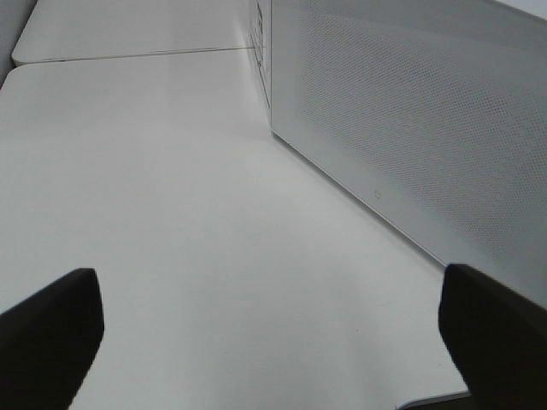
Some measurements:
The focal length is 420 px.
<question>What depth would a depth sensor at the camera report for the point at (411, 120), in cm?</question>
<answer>Roughly 32.9 cm from the viewpoint.</answer>
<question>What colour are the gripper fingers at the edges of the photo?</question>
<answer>The gripper fingers are black.</answer>
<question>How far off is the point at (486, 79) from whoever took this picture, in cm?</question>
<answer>Looks like 26.0 cm.</answer>
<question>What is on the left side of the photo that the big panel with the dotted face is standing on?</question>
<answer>The dotted panel is on the right, not the left.</answer>
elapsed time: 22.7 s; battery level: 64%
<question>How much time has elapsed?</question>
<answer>The elapsed time is 22.7 s.</answer>
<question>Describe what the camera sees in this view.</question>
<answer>A plain, pale surface fills most of the view, with a seam running across it near the top. A large grey piece with a finely dotted or mesh-like face stands on the right. Two dark gripper fingers reach in from the lower left and lower right.</answer>
